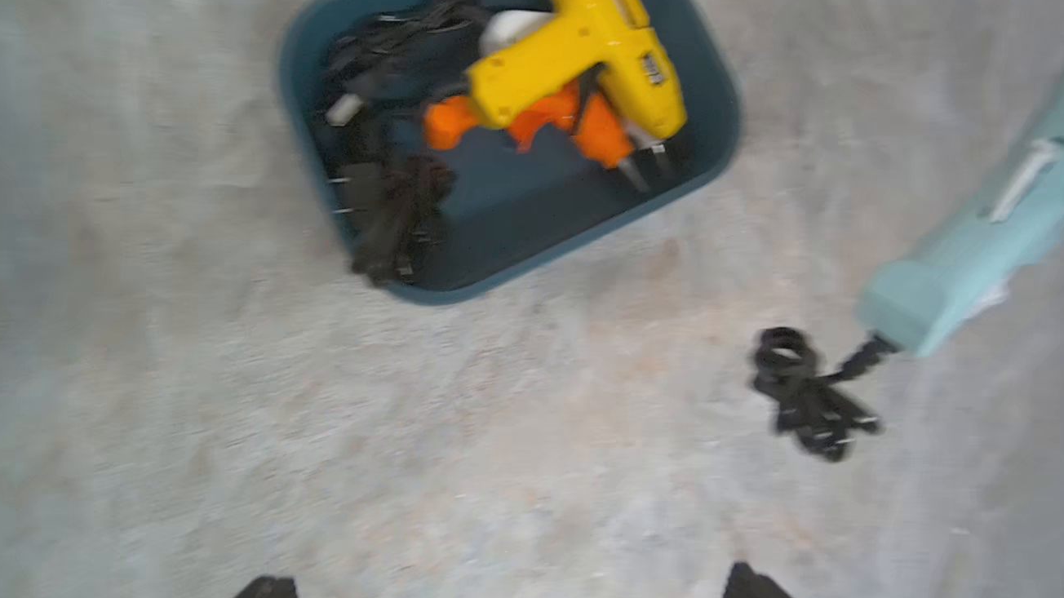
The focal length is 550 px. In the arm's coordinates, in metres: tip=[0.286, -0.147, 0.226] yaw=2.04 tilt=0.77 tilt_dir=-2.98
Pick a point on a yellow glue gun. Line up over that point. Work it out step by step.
Yellow glue gun: pixel (600, 29)
Spot straight below the gripper: (401, 489)
Offset right in the image ≈ 0.094 m
Offset up in the image ≈ 0.239 m
Image right, in the arm's axes = (cos(yaw), sin(yaw)) = (cos(2.04), sin(2.04)) = (-0.452, 0.892)
Image up, in the arm's axes = (-sin(yaw), cos(yaw)) = (-0.892, -0.452)
Move = offset right × image right + offset up × image up = 0.094 × (-0.452, 0.892) + 0.239 × (-0.892, -0.452) = (-0.256, -0.024) m
Target = tip + move = (0.286, -0.147) + (-0.256, -0.024) = (0.030, -0.171) m
Length of the move = √((-0.256)² + (-0.024)²) = 0.257 m
Lined up to begin with (within 0.02 m)? 0.257 ≥ 0.02, so no
